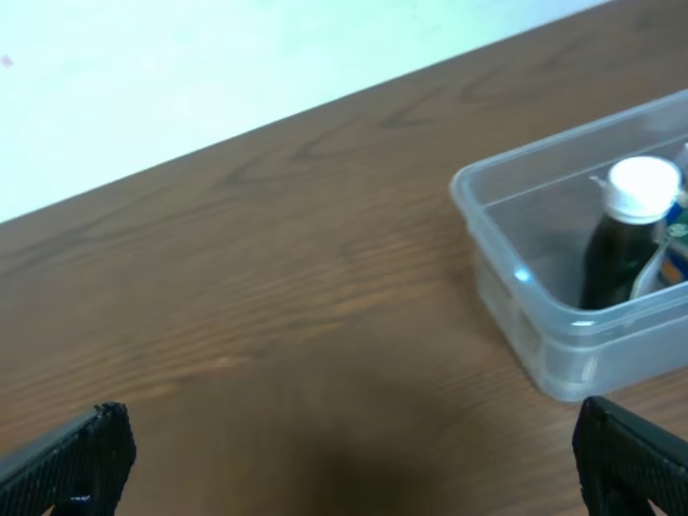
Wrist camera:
How far does the point at x=350, y=483 lie from the point of view of this shot?
[1] 157 millimetres
[2] 275 millimetres
[3] 90 millimetres
[4] 51 millimetres
=> [2]
Tell me how far it is between the point at x=45, y=254 and the point at x=392, y=45.
[1] 481 millimetres
[2] 333 millimetres
=> [1]
Looking at this photo, what's the depth of the point at x=334, y=109?
[1] 596 millimetres
[2] 846 millimetres
=> [1]
The point at x=392, y=45: more than 1000 millimetres from the lens or not?
[1] No
[2] Yes
=> [1]
